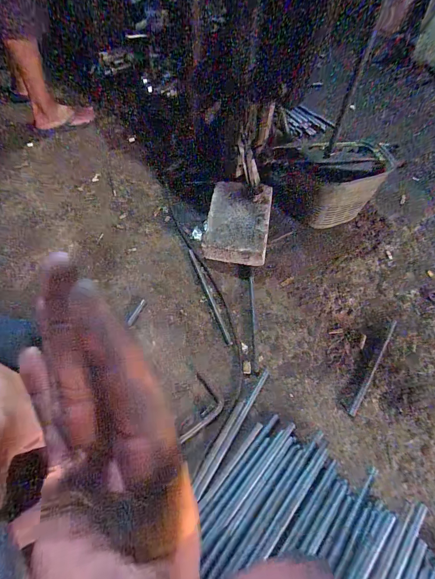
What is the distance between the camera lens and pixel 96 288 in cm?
90.5

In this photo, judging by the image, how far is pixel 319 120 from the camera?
88.2 centimetres

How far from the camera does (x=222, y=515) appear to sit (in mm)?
596

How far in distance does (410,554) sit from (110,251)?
1038 millimetres

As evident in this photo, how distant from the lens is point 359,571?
52.8cm

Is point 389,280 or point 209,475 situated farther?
point 389,280

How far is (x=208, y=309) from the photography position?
34.20 inches

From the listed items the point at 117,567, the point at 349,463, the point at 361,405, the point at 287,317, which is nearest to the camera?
the point at 117,567

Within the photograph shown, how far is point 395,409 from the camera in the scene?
75.8 cm

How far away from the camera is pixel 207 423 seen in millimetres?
719

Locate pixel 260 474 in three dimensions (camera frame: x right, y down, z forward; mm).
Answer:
(94, 405, 644)

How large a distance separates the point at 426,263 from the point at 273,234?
1.731ft

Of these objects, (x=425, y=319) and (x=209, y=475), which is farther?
(x=425, y=319)

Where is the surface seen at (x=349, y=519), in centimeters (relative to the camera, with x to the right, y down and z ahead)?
(25.9, 45.2, 57.8)

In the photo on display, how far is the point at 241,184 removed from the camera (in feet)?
3.329

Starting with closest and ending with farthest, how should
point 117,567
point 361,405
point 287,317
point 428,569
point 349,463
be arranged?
point 117,567 < point 428,569 < point 349,463 < point 361,405 < point 287,317

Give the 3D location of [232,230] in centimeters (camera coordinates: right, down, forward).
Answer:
(4.5, -18.2, 91.6)

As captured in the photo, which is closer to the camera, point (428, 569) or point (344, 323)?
point (428, 569)

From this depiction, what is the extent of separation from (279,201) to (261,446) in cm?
75.7

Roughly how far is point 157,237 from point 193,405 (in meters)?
0.559

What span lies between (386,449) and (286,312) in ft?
1.344

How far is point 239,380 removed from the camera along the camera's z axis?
766mm

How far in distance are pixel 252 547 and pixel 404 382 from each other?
0.558m
